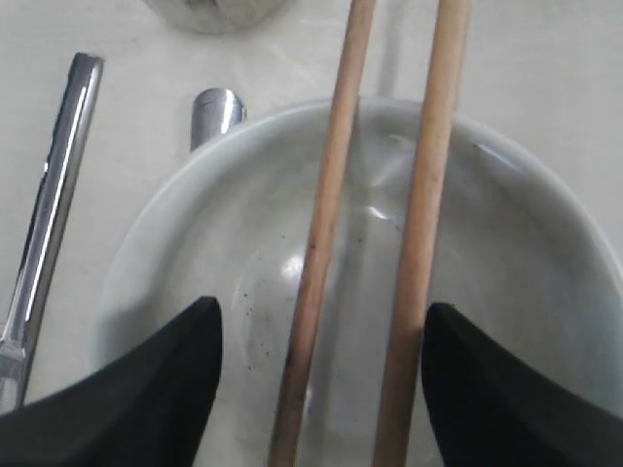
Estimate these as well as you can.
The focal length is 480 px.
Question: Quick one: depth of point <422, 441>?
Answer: 15.0 cm

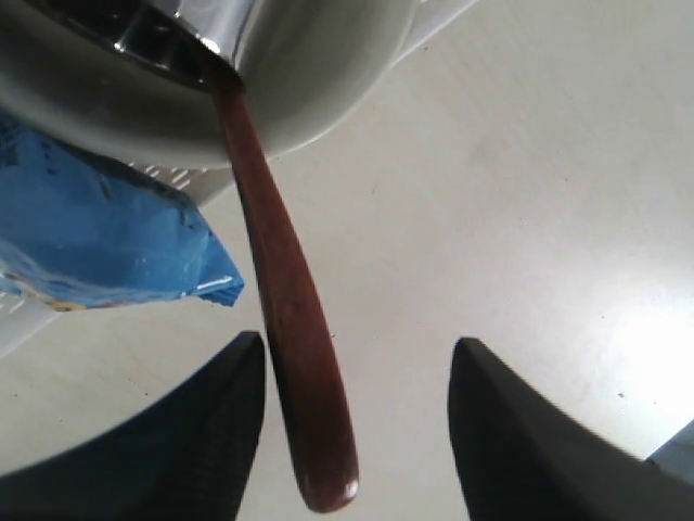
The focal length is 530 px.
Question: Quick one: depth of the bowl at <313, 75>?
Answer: 14.1 cm

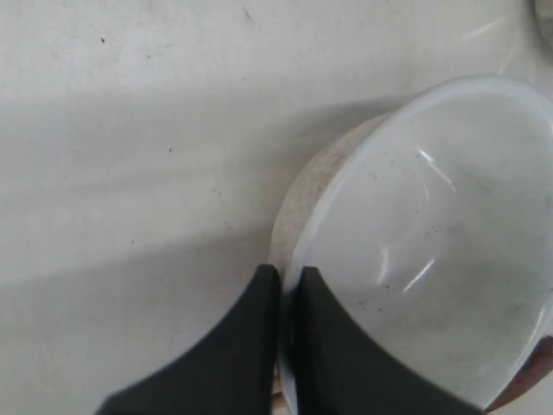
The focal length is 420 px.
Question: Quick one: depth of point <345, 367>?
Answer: 7.0 cm

